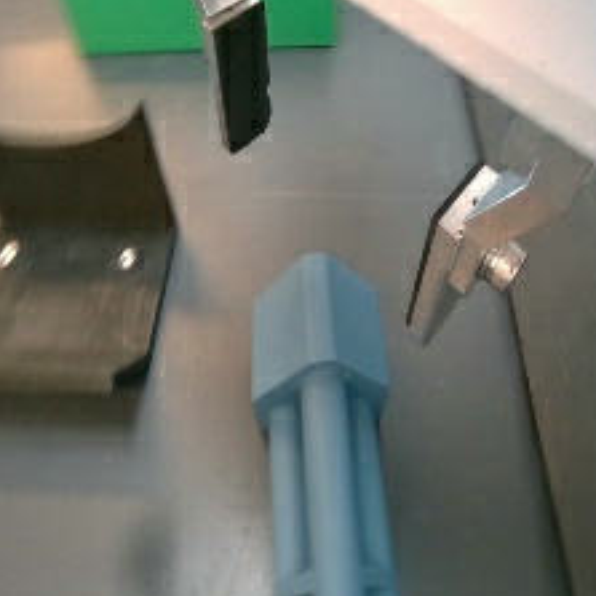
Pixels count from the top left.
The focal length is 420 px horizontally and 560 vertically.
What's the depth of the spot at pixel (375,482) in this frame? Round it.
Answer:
The camera is 0.18 m from the spot at pixel (375,482).
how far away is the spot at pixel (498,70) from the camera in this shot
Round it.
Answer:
I'd say 0.06 m.
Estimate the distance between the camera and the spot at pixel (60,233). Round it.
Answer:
It's roughly 0.27 m from the lens.
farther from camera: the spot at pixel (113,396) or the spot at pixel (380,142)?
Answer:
The spot at pixel (380,142) is farther.
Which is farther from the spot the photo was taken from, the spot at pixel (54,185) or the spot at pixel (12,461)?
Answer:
That would be the spot at pixel (54,185).
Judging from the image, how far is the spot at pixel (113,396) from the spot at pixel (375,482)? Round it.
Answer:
About 0.14 m apart.
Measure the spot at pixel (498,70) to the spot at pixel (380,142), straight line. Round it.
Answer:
0.25 m or so.
